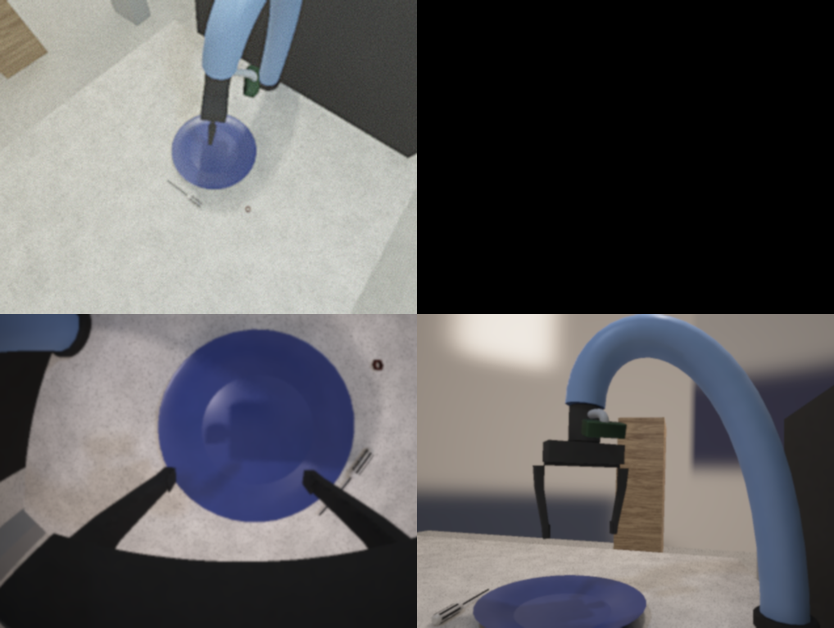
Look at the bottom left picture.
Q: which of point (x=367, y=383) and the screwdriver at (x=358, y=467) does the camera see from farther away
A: the screwdriver at (x=358, y=467)
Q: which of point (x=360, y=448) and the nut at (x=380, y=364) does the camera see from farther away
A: point (x=360, y=448)
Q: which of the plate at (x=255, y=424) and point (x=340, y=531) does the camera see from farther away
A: point (x=340, y=531)
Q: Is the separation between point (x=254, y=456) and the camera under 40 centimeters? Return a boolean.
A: true
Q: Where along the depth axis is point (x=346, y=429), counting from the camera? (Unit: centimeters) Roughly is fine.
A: 24 centimeters
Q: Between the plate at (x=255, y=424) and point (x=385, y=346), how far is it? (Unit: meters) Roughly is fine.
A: 0.24 meters
